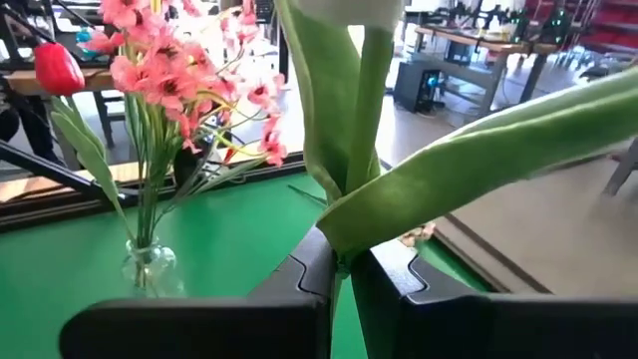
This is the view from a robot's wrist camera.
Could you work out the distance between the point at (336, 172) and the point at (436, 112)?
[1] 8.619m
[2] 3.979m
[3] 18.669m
[2] 3.979m

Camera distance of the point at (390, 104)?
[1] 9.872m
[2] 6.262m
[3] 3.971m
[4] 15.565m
[3] 3.971m

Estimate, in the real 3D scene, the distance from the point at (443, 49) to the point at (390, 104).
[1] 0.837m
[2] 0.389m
[1] 0.837m

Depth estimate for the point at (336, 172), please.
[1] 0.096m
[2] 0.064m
[1] 0.096m

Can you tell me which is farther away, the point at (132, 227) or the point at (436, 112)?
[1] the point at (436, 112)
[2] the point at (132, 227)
[1] the point at (436, 112)

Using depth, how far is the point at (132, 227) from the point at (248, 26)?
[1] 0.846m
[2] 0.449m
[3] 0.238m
[2] 0.449m

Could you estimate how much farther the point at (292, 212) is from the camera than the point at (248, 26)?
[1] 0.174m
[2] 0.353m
[2] 0.353m

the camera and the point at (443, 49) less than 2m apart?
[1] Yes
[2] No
[2] No

